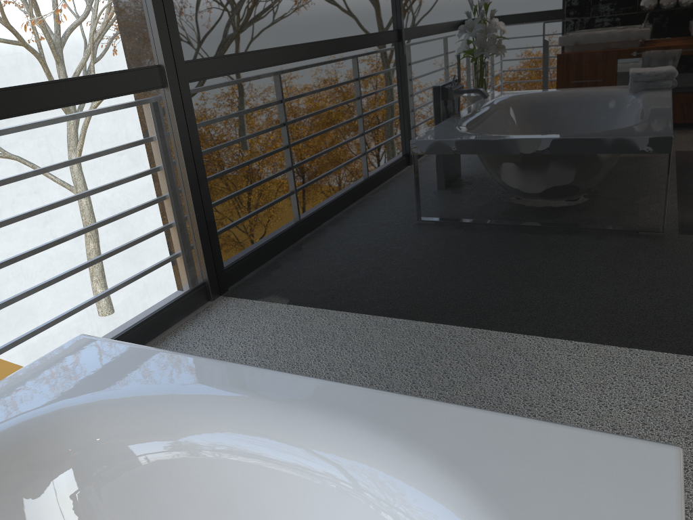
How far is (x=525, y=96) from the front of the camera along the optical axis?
1948 millimetres

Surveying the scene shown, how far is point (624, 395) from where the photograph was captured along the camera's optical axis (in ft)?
6.08

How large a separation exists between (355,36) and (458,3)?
1.26ft

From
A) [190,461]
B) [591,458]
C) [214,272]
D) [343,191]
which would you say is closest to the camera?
[591,458]

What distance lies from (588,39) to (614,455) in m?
1.35

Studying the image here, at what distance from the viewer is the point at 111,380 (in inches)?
50.2

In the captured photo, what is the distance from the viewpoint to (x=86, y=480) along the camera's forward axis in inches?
45.4

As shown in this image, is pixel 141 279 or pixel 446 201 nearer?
pixel 446 201

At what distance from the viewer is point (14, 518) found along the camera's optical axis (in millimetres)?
1100

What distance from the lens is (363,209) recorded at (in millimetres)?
2372

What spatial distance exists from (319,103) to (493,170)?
0.70 metres

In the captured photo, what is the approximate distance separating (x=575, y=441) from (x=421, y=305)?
1471 mm

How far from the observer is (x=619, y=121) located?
1.85 m

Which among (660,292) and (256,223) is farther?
(256,223)

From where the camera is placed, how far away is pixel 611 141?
1.88 metres

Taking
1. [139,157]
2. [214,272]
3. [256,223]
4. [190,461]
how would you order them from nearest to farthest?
[190,461] → [256,223] → [214,272] → [139,157]

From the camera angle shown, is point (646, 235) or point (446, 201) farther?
point (446, 201)

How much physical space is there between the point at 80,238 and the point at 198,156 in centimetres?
161

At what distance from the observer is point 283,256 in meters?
2.64

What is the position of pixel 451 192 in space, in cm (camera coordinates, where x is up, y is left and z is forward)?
(22, -38, 218)

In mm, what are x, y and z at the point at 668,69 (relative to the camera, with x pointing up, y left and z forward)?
(537, -936, 1746)

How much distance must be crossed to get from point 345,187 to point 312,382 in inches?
51.1

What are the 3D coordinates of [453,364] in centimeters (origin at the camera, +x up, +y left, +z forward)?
(-39, -38, 212)
